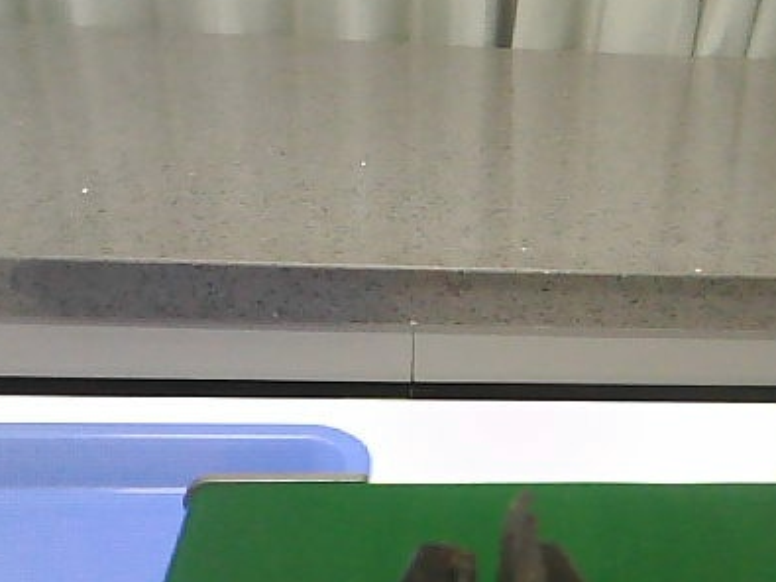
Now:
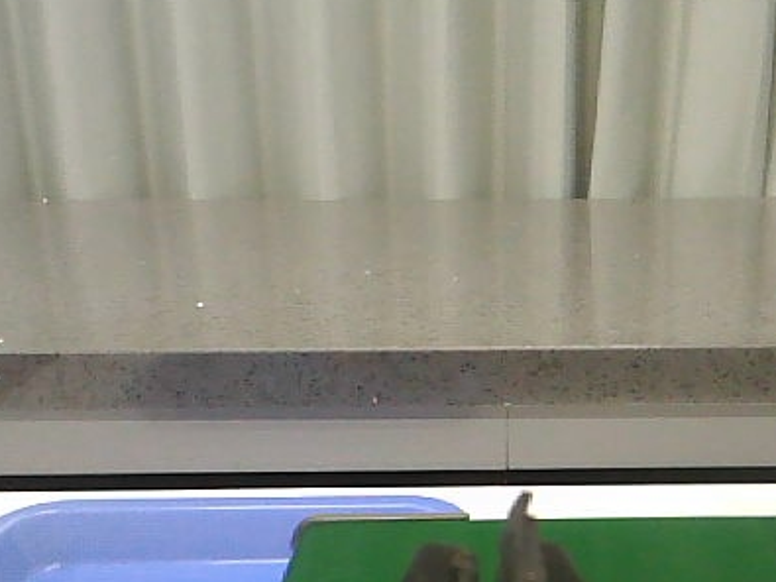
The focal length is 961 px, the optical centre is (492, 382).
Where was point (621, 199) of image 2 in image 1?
[546, 50]
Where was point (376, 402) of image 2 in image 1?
[276, 316]
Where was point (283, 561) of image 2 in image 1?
[180, 491]
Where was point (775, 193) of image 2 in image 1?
[705, 52]
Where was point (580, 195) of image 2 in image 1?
[503, 42]
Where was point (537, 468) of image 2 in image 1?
[442, 382]
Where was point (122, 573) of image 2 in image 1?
[11, 502]
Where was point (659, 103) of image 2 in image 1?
out of view
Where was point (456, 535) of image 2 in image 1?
[352, 502]
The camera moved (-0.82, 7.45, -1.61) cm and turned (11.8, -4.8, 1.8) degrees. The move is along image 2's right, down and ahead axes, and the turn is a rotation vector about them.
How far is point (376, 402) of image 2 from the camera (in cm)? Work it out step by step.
Match in image 1: (276, 316)
Lens distortion: small
With the camera's turn undone = (276, 316) rotated by (-11.8, 4.8, -1.8) degrees = (359, 520)
Shift in y = 520 − 402 = 118 px
Pixels from centre = 520 − 382 = 138 px
Depth = (focal length × move down − pixels from centre × move ahead) ÷ shift = (961 × 7.45 − 138 × (-1.61)) ÷ 118 = (7159.45 − (-222.18)) ÷ 118 = 7381.63 ÷ 118 = 62.6 cm
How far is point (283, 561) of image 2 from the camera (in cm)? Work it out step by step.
Match in image 1: (180, 491)
Lens distortion: small
With the camera's turn undone = (180, 491) rotated by (-11.8, 4.8, -1.8) degrees = (262, 703)
Shift in y = 703 − 561 = 142 px
Pixels from centre = 703 − 382 = 321 px
Depth = (focal length × move down − pixels from centre × move ahead) ÷ shift = (961 × 7.45 − 321 × (-1.61)) ÷ 142 = (7159.45 − (-516.81)) ÷ 142 = 7676.26 ÷ 142 = 54.1 cm
